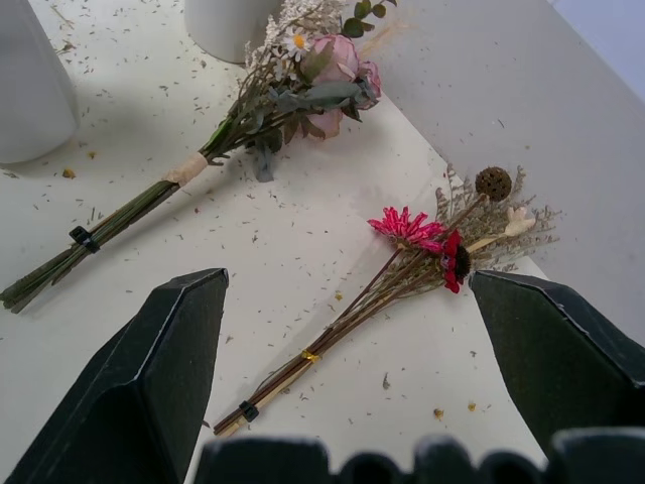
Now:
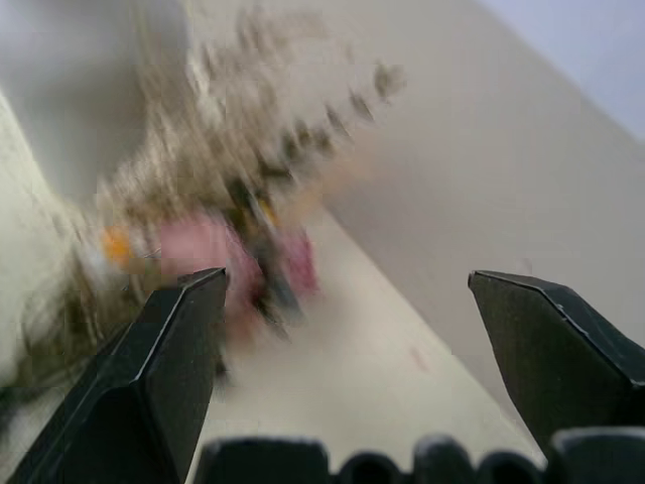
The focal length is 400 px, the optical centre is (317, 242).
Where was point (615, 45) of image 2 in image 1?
out of view
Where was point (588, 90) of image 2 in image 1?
out of view
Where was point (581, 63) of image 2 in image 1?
out of view
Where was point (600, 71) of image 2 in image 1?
out of view
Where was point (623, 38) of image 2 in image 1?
out of view
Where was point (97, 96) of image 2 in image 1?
out of view
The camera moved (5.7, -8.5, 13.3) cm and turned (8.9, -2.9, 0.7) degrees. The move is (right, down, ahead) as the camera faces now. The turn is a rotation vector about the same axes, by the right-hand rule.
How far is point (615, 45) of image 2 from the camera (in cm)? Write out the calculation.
Match in image 1: out of view, so can't triangulate
Depth ≈ 42.0 cm
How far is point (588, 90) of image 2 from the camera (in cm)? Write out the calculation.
Match in image 1: out of view, so can't triangulate
Depth ≈ 45.2 cm
